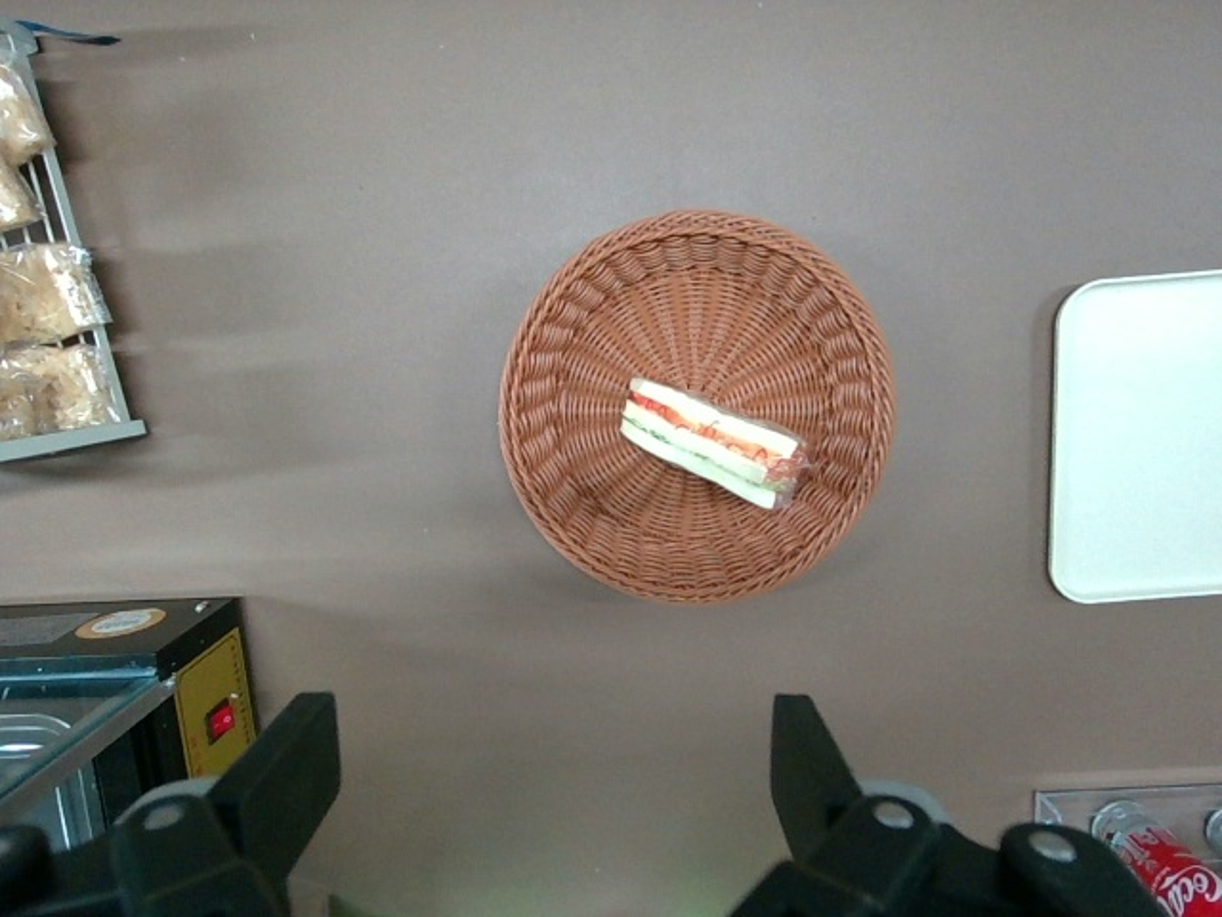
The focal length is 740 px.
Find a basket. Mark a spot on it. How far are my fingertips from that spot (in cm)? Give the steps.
Where the fingertips would meet: at (561, 705), depth ≈ 16.3 cm
Basket: at (722, 306), depth ≈ 57.8 cm
Ahead = object depth − fingertip depth = 57.8 − 16.3 = 41.5 cm
Right of the fingertips ≈ 9.5 cm
Down from the fingertips ≈ -17.9 cm
Distance = √(ahead² + right² + down²) = √(41.5² + 9.5² + (-17.9)²) = 46.2 cm
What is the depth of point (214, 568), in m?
0.641
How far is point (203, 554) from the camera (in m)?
0.639
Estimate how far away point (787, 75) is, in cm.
55.6
